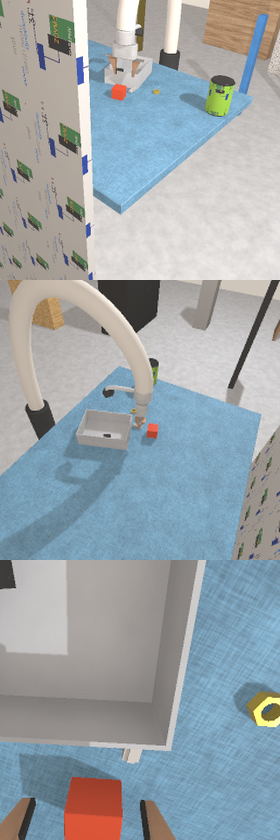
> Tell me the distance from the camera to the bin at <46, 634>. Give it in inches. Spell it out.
six inches
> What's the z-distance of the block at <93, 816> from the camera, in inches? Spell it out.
seven inches
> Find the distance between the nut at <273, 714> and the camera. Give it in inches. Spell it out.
seven inches
